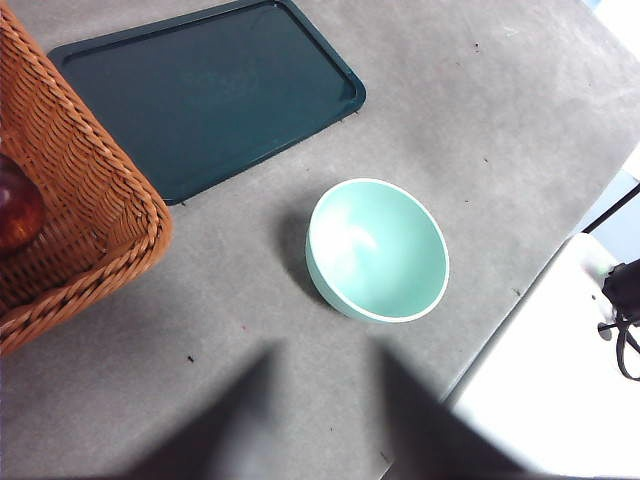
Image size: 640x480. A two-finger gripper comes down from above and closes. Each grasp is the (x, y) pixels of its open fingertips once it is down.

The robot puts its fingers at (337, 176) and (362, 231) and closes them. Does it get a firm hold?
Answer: Yes

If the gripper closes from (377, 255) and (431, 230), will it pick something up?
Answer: Yes

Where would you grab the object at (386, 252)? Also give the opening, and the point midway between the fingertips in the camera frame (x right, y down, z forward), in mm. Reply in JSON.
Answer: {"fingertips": [[377, 272], [414, 340]], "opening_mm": 61, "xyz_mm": [55, 53, 368]}

